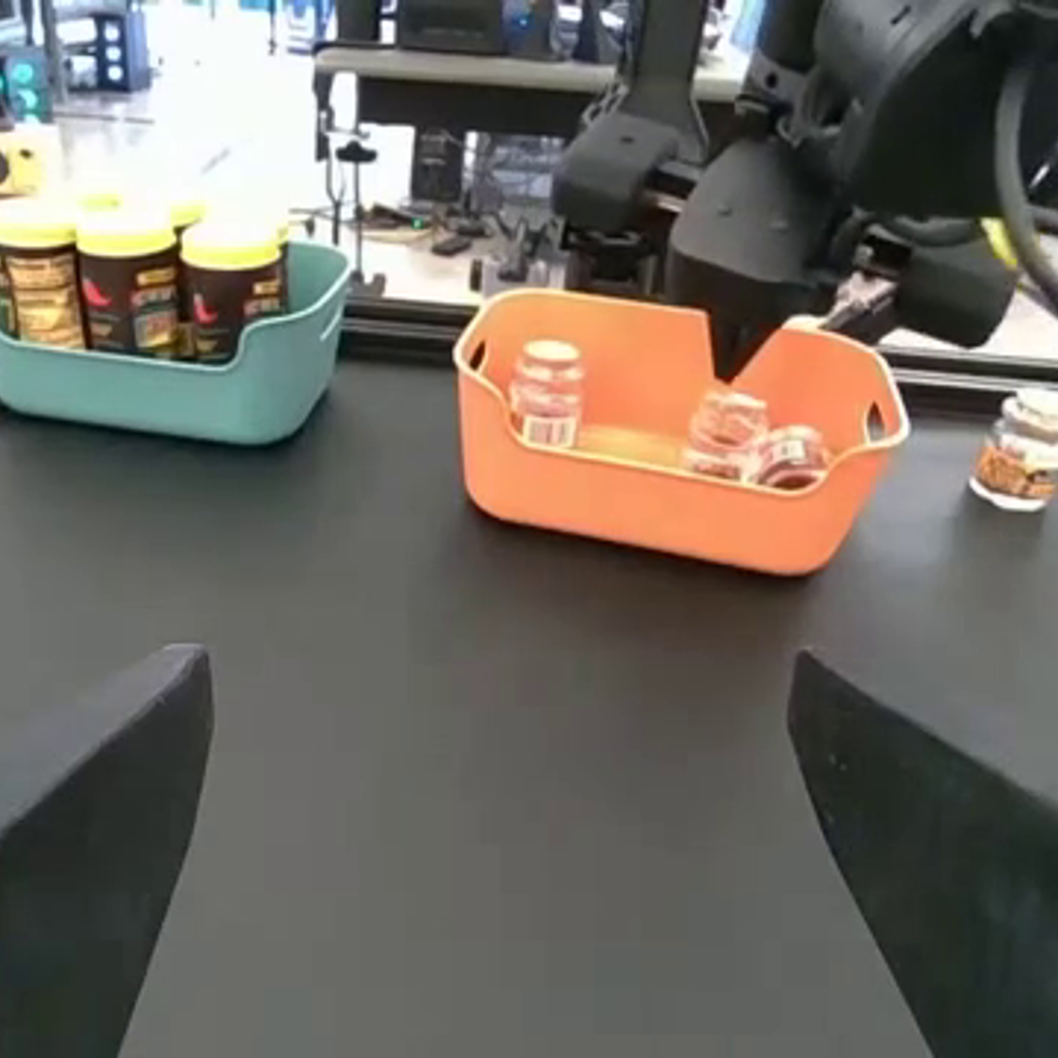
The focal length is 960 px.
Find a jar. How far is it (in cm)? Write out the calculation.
Position in the image: (1030, 445)
Endpoints: (1001, 507), (1054, 392)
Size in the image = √((1054 − 1001)² + (507 − 392)²) = 127 px
Real size ≈ 6.7 cm
Distance = focal length × real size / size in the image = 960 × 6.7 / 127 = 50.6 cm
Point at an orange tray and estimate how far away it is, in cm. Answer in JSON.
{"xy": [571, 489], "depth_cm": 45.0}
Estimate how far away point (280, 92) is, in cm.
456.9
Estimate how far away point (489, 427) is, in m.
0.45
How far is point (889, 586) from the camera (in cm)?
45.5
